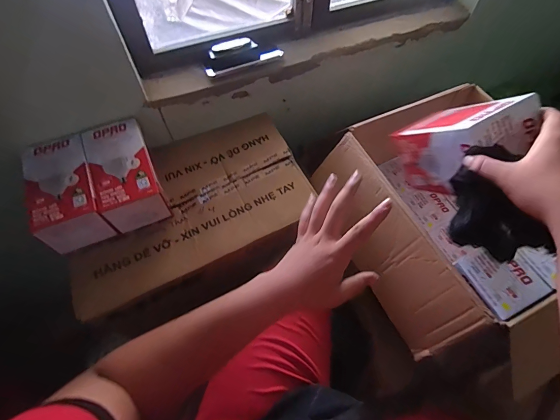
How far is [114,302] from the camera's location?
23.83 inches

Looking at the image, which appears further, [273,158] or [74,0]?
[273,158]

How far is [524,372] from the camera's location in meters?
0.517

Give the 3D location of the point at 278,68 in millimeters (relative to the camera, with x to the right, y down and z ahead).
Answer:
(-3, -306, 716)

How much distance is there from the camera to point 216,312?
1.370 ft

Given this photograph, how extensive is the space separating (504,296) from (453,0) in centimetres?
74.6

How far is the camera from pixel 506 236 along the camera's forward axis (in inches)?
14.34

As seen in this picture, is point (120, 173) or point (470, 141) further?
point (120, 173)

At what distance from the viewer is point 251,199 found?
0.697 m

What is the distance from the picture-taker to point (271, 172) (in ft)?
2.381

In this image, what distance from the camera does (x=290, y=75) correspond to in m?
0.743

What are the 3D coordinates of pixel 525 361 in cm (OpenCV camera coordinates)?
(36.6, 22.4, 50.8)

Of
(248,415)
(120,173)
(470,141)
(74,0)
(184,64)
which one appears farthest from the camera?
(184,64)

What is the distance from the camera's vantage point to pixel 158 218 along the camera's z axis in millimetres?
673

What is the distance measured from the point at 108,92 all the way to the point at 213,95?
0.647 feet

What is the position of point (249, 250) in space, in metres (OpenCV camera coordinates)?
(-0.058, 0.076, 0.660)

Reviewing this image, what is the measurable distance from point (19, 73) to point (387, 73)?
0.829 m

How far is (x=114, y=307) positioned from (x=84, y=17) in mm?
456

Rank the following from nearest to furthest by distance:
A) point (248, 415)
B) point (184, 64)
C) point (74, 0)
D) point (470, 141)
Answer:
point (470, 141)
point (74, 0)
point (248, 415)
point (184, 64)

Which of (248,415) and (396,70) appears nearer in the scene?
(248,415)

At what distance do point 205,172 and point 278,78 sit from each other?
263 mm

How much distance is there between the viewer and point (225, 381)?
1.765ft

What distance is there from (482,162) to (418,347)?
365mm
